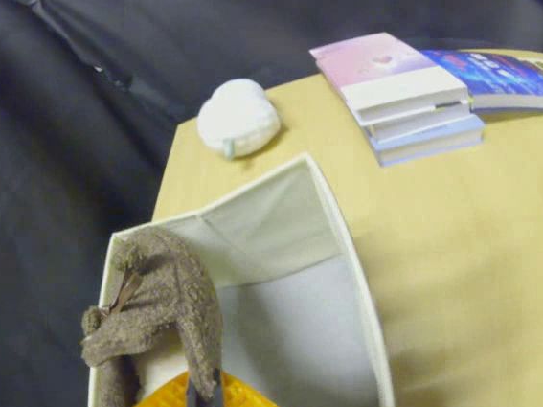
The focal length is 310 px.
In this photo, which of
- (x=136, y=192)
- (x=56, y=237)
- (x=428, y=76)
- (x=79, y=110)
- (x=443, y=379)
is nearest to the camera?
(x=443, y=379)

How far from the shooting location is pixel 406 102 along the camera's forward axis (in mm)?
359

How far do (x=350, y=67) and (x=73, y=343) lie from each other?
715mm

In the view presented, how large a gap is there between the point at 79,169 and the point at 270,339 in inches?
20.71

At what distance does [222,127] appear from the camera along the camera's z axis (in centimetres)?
49.0

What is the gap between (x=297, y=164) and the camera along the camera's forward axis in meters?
0.222

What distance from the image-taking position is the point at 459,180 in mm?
367

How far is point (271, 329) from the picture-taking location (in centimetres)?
31.7

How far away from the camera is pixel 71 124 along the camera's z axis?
55.6 cm

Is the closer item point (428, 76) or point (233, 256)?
point (233, 256)

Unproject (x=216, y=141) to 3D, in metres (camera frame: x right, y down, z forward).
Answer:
(-0.085, -0.119, 0.503)

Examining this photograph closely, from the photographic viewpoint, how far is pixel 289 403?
255 mm

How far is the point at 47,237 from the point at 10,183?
0.439 feet

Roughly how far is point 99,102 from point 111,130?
89 mm

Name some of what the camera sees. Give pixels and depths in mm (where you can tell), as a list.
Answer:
- table [468, 283]: 282 mm
- open white storage box [353, 283]

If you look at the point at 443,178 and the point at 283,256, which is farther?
the point at 443,178

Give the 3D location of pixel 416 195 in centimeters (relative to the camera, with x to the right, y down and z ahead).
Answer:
(18.9, -1.9, 38.1)

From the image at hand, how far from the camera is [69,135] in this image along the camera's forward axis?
1.794ft
